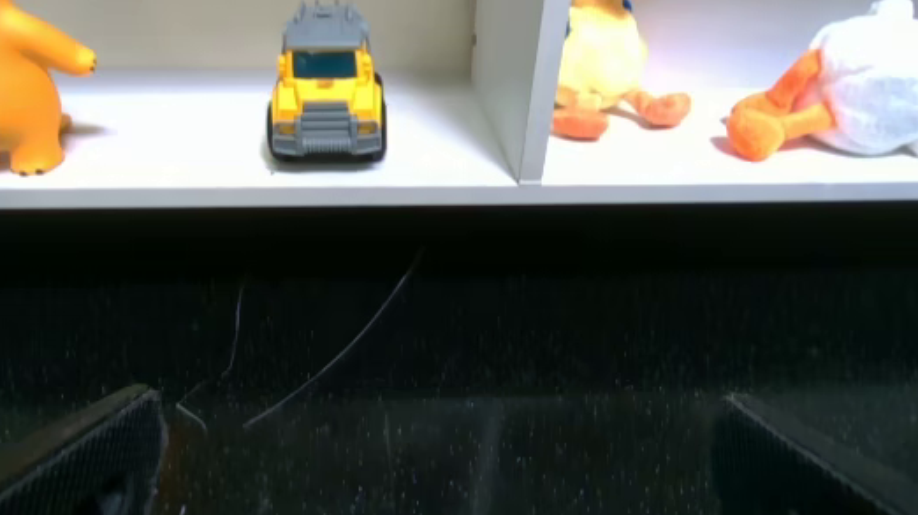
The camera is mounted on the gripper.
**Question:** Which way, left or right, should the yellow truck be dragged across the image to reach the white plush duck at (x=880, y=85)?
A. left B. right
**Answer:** B. right

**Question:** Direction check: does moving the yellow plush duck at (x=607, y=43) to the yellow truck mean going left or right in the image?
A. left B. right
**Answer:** A. left

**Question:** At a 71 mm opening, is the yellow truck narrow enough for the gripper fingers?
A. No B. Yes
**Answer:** B. Yes

